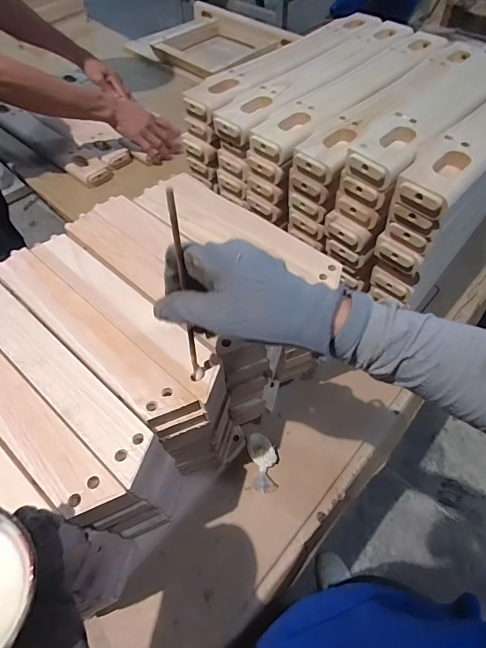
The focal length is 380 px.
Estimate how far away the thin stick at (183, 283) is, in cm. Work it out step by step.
Endpoints: (171, 187), (199, 380)
Physical span ≈ 14.9 cm
Apparent span = sqrt((199 - 171)^2 + (380 - 187)^2) = 195 px
Distance = focal length * physical span / apparent span = 380 * 14.9 / 195 = 29.0 cm
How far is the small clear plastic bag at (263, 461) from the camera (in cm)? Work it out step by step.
Endpoints: (258, 432), (269, 492)
Physical span ≈ 8.6 cm
Apparent span = sqrt((269 - 258)^2 + (492 - 432)^2) = 61 px
Distance = focal length * physical span / apparent span = 380 * 8.6 / 61 = 53.6 cm
